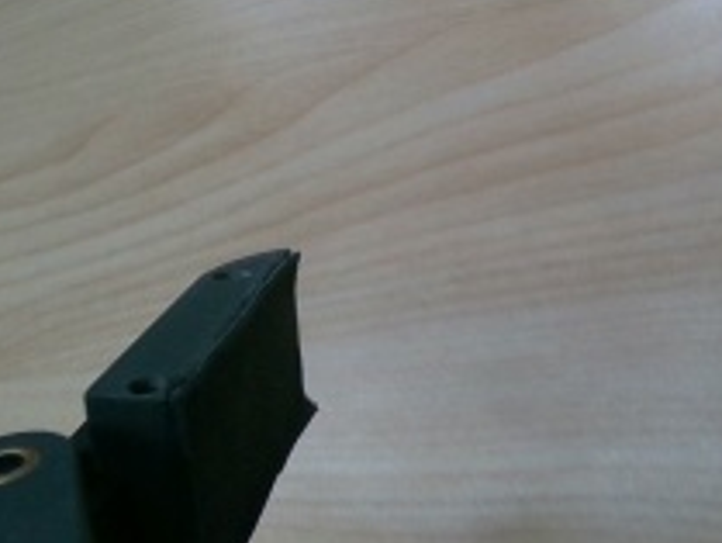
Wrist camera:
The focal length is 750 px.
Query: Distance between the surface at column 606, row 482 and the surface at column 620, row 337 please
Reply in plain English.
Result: Going straight from the surface at column 606, row 482 to the surface at column 620, row 337 covers 0.026 m.
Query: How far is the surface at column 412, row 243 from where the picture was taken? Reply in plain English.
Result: The distance from the camera to the surface at column 412, row 243 is 0.162 m.
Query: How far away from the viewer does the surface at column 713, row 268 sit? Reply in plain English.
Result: Measured from the camera, the surface at column 713, row 268 is 0.125 m away.
